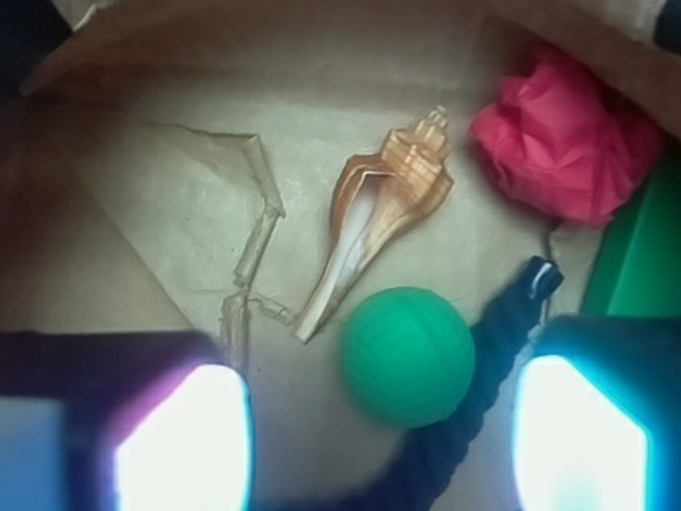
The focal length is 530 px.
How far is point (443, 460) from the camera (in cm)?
16.3
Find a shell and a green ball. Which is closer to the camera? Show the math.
Shell: pixel (382, 207), depth ≈ 16.8 cm
Green ball: pixel (409, 357), depth ≈ 14.0 cm
Compare the depths: 14.0 < 16.8
Closer to the camera: green ball
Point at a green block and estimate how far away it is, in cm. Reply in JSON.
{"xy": [661, 241], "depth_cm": 16.8}
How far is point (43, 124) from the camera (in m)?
0.180
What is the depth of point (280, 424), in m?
0.170
